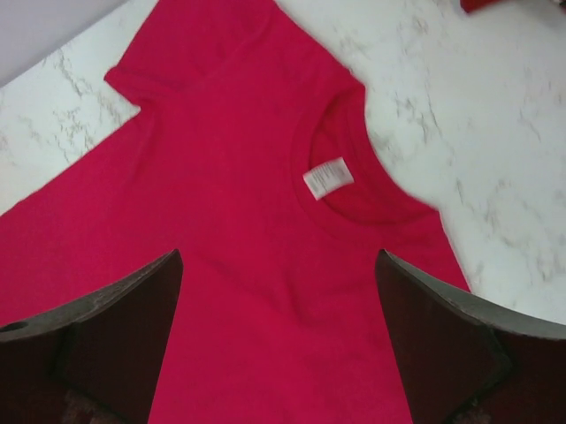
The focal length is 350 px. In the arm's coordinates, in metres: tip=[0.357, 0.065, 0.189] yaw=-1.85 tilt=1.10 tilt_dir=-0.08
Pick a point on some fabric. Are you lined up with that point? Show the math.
Fabric: pixel (279, 340)
Going straight down, the gripper lands at: (352, 270)
Gap right in the picture ≈ -0.069 m
Gap up in the picture ≈ -0.063 m
Picture right, in the arm's axes = (cos(yaw), sin(yaw)) = (cos(-1.85), sin(-1.85)) = (-0.276, -0.961)
Picture up, in the arm's axes = (-sin(yaw), cos(yaw)) = (0.961, -0.276)
Move = gap right * picture right + gap up * picture up = -0.069 * (-0.276, -0.961) + (-0.063) * (0.961, -0.276) = (-0.041, 0.084) m
New position = tip + move = (0.357, 0.065) + (-0.041, 0.084) = (0.316, 0.149) m
Length of the move = sqrt((-0.041)^2 + 0.084^2) = 0.093 m
Lined up (within 0.02 m)? 0.093 >= 0.02, so no
